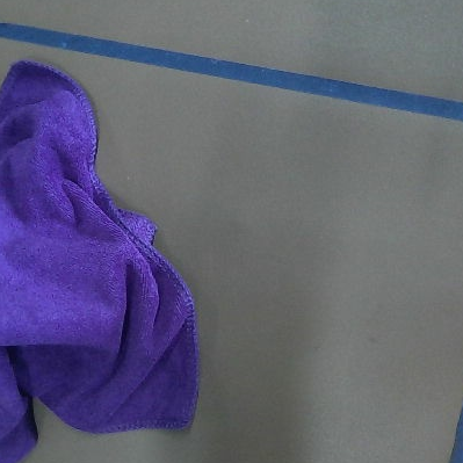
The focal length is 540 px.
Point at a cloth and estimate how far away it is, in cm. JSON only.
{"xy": [66, 288], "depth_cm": 29.6}
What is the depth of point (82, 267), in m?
0.297
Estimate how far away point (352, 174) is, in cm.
31.0
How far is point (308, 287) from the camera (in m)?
0.318
